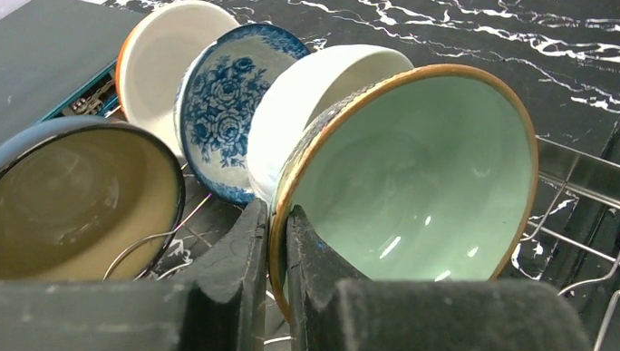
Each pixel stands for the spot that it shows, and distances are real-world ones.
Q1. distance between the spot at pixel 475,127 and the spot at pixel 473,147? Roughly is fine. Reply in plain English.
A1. 9 mm or so.

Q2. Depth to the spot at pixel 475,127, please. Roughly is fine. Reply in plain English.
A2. Depth: 158 mm.

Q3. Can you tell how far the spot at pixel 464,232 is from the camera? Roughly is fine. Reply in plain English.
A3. The spot at pixel 464,232 sits about 174 mm away.

